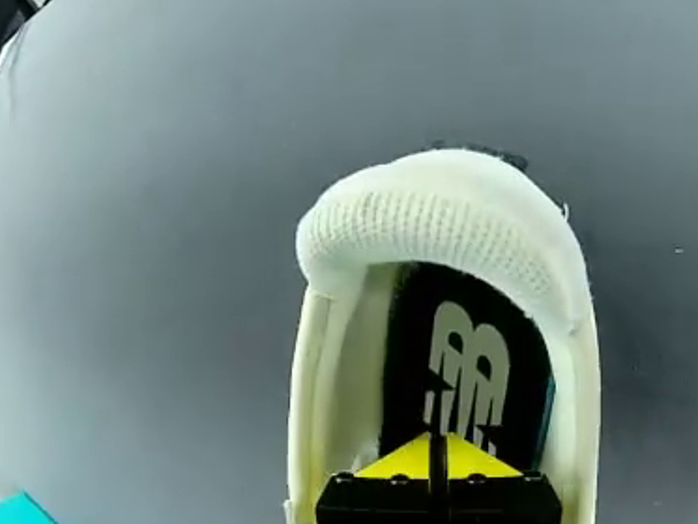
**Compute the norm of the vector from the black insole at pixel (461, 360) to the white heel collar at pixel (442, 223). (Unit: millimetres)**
55 mm

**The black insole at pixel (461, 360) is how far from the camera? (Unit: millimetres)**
115 mm

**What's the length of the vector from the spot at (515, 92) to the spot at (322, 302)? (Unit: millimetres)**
130 mm

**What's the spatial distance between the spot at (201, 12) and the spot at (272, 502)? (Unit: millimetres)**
310 mm

